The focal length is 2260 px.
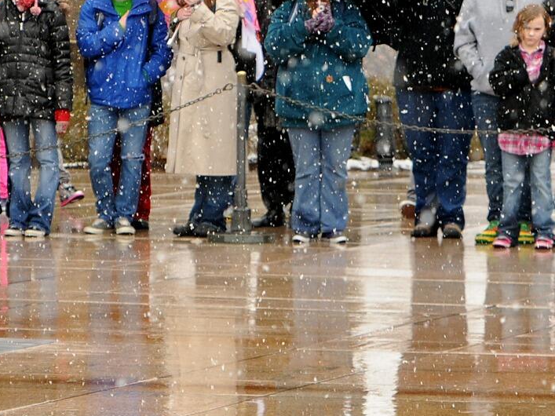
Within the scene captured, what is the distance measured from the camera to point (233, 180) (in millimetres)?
17143

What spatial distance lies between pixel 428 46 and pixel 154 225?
2.77m

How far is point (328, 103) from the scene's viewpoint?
1653cm

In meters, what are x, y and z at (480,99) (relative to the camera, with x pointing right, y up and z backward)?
(1.48, 0.79, -16.56)

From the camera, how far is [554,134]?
16.2 m

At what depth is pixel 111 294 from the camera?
13199 millimetres

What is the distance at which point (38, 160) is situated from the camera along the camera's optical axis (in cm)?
1698

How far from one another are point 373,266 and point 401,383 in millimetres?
4964

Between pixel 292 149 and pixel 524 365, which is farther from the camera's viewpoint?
pixel 292 149

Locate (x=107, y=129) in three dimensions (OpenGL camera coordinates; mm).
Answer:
(-1273, 593, -16968)

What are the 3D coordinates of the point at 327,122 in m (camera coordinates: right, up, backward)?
(0.37, 0.63, -16.56)

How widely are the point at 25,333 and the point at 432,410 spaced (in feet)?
9.82

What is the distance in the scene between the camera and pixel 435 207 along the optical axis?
56.3ft

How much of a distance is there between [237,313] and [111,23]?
4.99 m

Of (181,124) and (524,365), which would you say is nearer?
(524,365)

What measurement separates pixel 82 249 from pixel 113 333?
440cm

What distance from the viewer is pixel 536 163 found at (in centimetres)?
1633

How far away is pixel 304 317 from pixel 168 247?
13.5 ft

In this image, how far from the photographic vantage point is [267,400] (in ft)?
31.2

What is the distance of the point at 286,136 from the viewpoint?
696 inches

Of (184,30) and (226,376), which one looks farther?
(184,30)
